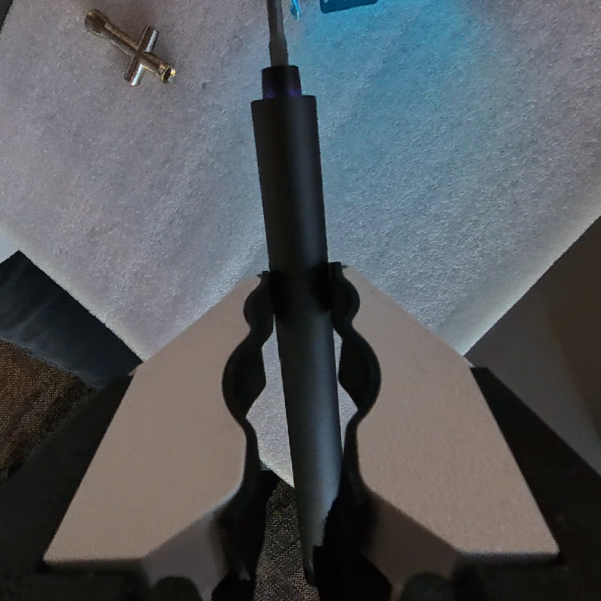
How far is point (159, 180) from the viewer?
0.250 metres

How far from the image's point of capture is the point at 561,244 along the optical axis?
20.6 centimetres

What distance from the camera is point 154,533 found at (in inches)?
2.59

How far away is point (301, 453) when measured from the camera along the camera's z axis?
150 mm

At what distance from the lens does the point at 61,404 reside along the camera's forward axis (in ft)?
3.995

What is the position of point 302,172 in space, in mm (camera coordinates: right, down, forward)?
(1, -32, 126)

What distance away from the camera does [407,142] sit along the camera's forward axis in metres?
0.214

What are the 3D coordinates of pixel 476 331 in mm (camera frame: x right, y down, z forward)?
(80, 15, 222)

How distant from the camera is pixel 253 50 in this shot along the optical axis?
0.738 ft

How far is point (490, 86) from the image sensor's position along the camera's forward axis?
7.94 inches

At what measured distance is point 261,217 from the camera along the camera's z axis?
9.40 inches

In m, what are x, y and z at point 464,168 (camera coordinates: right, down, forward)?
(0.070, -0.055, 0.210)
